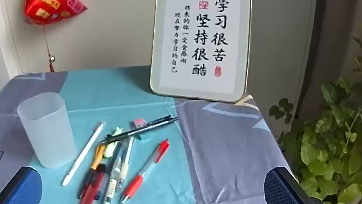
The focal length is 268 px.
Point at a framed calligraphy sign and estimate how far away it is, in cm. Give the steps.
Location: (202, 40)
Opposite edges: (153, 35), (249, 43)
Size in pixels = sqrt((249 - 153)**2 + (43 - 35)**2) = 96 px
Physical size ~ 19.2 cm
Distance from the camera = focal length * physical size / size in pixels = 268 * 19.2 / 96 = 53.6 cm
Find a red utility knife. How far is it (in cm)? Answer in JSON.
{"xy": [87, 203], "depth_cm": 31.8}
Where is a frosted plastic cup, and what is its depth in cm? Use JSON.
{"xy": [47, 131], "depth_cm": 35.0}
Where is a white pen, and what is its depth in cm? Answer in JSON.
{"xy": [83, 153], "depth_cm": 40.3}
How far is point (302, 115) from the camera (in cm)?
101.6
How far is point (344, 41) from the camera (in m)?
0.692
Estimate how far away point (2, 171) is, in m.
0.370
